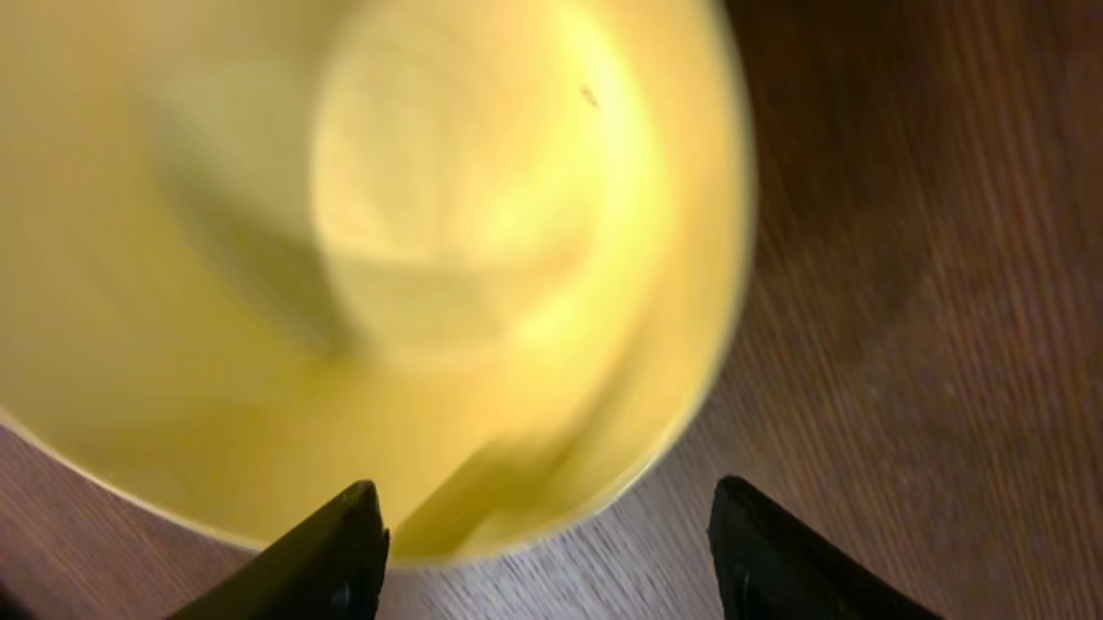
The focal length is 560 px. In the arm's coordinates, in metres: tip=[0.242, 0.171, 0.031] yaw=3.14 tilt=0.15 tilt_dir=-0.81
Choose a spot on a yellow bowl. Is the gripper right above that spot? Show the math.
Yellow bowl: at (376, 214)
Going straight down, the gripper lands at: (566, 393)
Error right in the image ≈ -0.042 m
Error up in the image ≈ 0.042 m
Image right, in the arm's axes = (cos(yaw), sin(yaw)) = (cos(3.14), sin(3.14)) = (-1.000, 0.002)
Image up, in the arm's axes = (-sin(yaw), cos(yaw)) = (-0.002, -1.000)
Move = error right × image right + error up × image up = -0.042 × (-1.000, 0.002) + 0.042 × (-0.002, -1.000) = (0.042, -0.042) m
Target = tip + move = (0.242, 0.171) + (0.042, -0.042) = (0.284, 0.129) m
Length of the move = √(0.042² + (-0.042)²) = 0.059 m
Lined up (within 0.02 m)? 0.059 ≥ 0.02, so no
